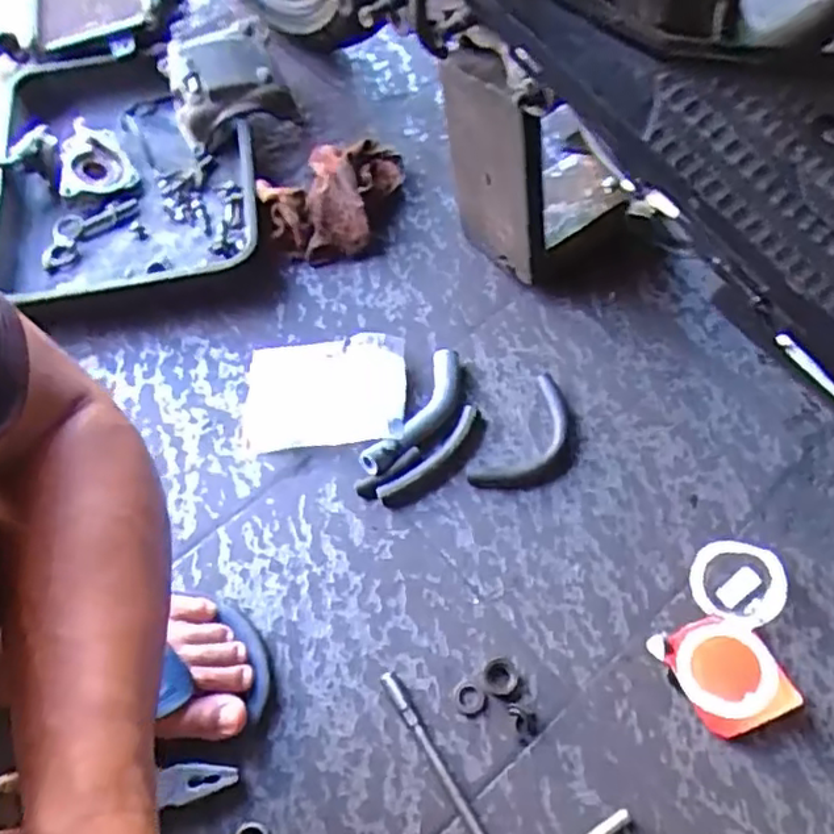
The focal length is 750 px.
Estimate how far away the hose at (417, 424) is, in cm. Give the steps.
Endpoints: (458, 356), (371, 475)
Real size ≈ 13.4 cm
Size in pixels = sqrt((458 - 371)^2 + (475 - 356)^2) = 147 px
Depth = focal length * real size / size in pixels = 750 * 13.4 / 147 = 68.4 cm
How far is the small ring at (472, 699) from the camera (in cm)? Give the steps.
Endpoints: (470, 681), (470, 718)
Real size ≈ 2.9 cm
Size in pixels = 718 - 681 = 37 px
Depth = focal length * real size / size in pixels = 750 * 2.9 / 37 = 58.8 cm
